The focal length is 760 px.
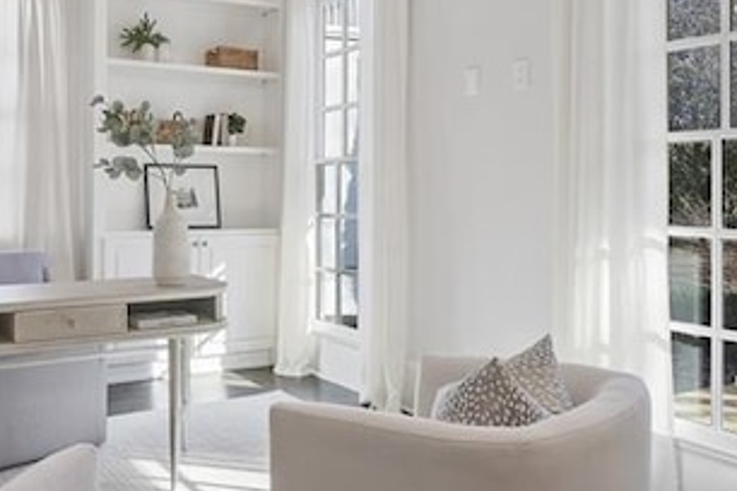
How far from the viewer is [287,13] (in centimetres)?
474

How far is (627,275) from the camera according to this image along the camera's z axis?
9.78 ft

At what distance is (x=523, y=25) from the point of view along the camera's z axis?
340 cm

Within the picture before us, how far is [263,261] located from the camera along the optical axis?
4.90 meters

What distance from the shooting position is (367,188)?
13.8 ft

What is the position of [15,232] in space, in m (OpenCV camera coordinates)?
(-2.04, -0.07, 4.12)

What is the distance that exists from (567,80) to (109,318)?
1.96 meters

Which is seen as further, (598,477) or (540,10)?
(540,10)

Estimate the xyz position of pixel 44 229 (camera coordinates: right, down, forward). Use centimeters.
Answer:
(-187, -8, 414)

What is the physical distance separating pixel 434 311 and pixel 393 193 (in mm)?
621

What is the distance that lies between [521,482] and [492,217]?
2199 millimetres

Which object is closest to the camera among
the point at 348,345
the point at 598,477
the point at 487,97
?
the point at 598,477

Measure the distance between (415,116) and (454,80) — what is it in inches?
12.1

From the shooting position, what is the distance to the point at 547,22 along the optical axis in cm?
329

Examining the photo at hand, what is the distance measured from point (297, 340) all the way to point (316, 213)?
31.4 inches

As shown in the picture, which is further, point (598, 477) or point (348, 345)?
point (348, 345)

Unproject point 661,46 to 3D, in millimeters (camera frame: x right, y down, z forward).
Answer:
(995, -709, 2894)

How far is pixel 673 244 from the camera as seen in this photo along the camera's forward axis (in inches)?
120

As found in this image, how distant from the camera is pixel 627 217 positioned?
2.96m

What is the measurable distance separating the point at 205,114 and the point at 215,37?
54 cm

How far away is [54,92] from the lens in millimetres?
4142

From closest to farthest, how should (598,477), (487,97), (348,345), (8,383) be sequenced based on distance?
1. (598,477)
2. (8,383)
3. (487,97)
4. (348,345)

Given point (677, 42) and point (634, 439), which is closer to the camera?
point (634, 439)
